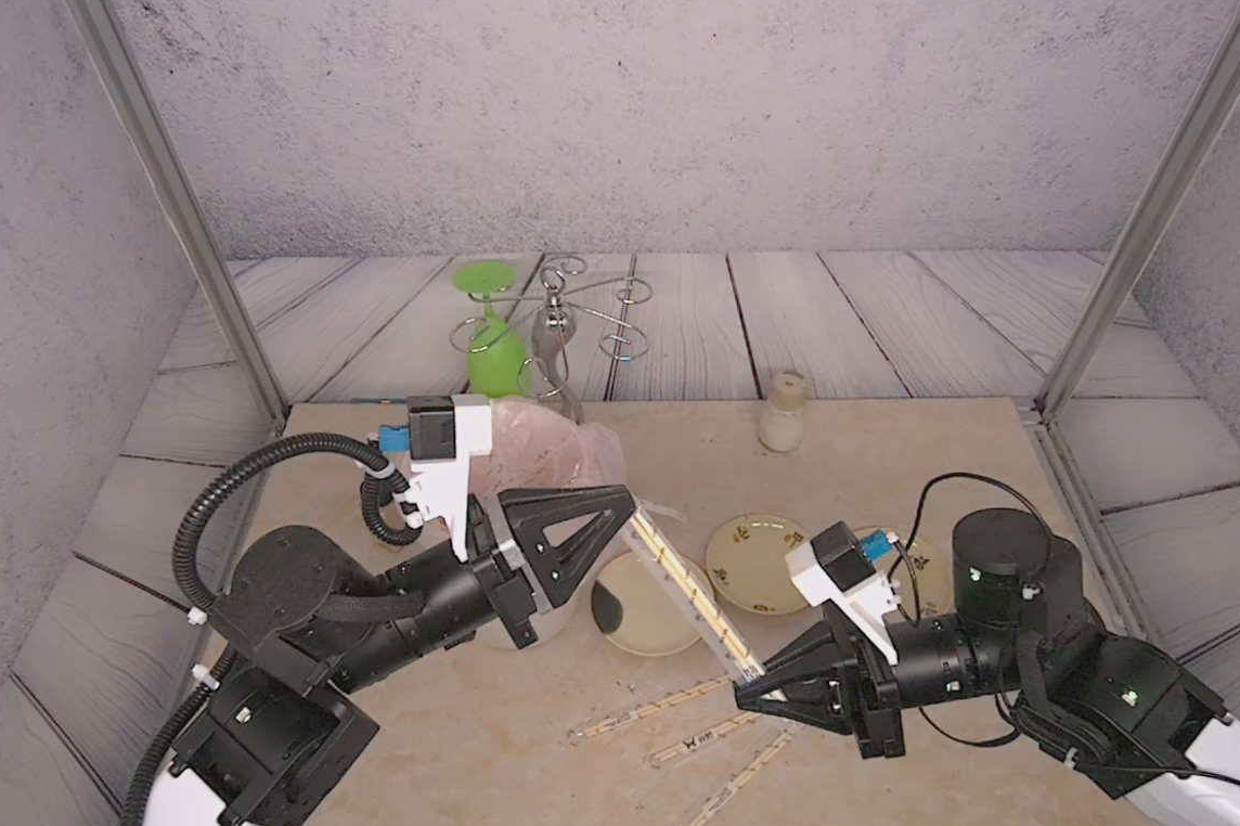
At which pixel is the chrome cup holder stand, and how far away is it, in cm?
(557, 306), 92.4 cm
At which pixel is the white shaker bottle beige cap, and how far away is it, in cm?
(782, 425), 116.6 cm
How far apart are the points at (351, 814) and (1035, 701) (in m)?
0.682
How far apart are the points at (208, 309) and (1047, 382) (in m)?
1.209
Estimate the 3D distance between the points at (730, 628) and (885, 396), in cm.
82.6
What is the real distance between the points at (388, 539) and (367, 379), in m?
0.813
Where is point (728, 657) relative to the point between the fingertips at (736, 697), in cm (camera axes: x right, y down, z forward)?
-0.7, -3.1, -1.1
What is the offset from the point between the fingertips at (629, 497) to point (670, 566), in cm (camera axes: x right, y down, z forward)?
2.7, 4.5, 1.6
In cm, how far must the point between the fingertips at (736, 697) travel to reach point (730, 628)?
5.8
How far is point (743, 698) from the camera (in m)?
0.563
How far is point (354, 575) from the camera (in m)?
0.428
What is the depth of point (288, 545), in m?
0.419
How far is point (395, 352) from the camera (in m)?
1.194
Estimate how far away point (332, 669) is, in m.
0.439
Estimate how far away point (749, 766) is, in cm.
87.9
